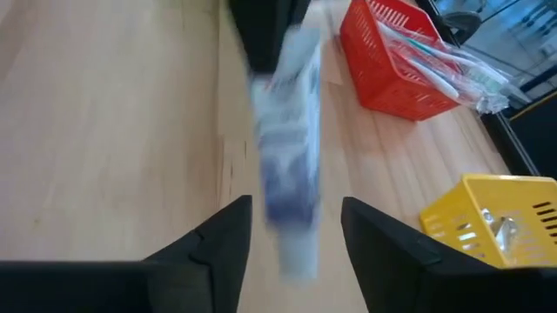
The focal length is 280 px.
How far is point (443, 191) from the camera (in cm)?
28.4
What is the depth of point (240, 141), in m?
0.208
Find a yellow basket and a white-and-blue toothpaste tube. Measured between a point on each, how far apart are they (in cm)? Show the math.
Yellow basket: pixel (517, 196), depth ≈ 27.4 cm
White-and-blue toothpaste tube: pixel (285, 91), depth ≈ 11.3 cm
Gap in the image plane ≈ 24.2 cm
Depth gap = 27.4 - 11.3 = 16.1 cm
Total distance = √(gap in the image plane² + depth gap²) = √(24.2² + 16.1²) = 29.1 cm
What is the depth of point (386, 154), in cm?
27.4
